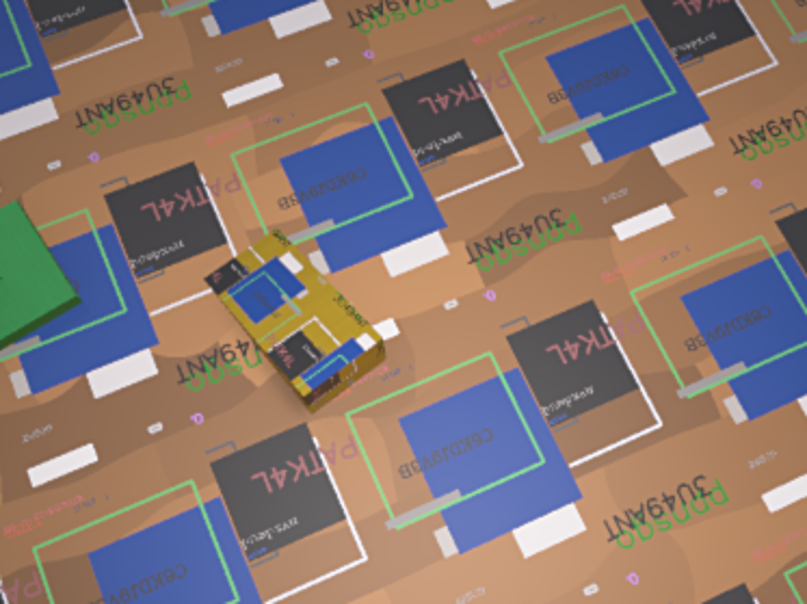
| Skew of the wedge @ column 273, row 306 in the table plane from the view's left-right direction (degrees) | 52 |
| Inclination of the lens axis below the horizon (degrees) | 67 |
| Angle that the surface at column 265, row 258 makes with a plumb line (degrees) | 72 |
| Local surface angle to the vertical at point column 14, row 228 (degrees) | 89 |
